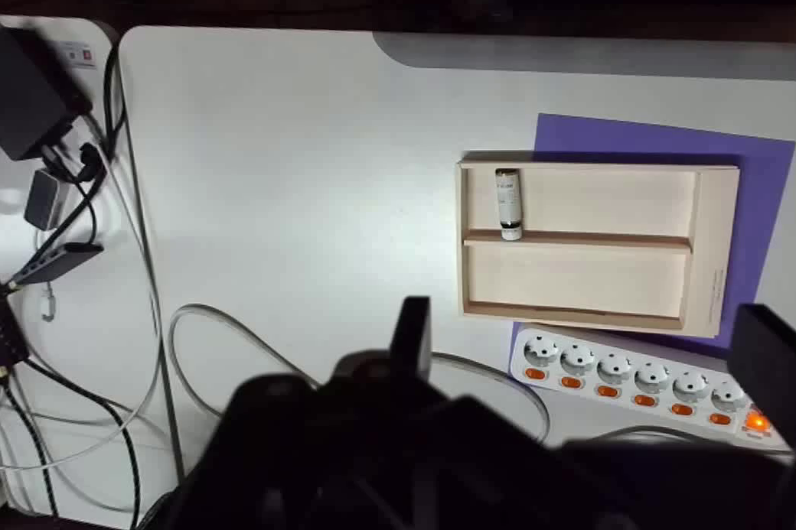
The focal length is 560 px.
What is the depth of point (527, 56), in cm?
58.0
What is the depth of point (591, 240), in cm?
62.1
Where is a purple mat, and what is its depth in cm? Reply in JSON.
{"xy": [763, 202], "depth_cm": 58.5}
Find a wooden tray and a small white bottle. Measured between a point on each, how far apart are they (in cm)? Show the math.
Wooden tray: pixel (575, 240), depth ≈ 62.3 cm
Small white bottle: pixel (509, 203), depth ≈ 61.2 cm
Difference in the image plane ≈ 8.4 cm
Depth difference = 62.3 − 61.2 = 1.1 cm
Distance = √(difference in the image plane² + depth difference²) = √(8.4² + 1.1²) = 8.5 cm
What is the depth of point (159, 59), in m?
0.65
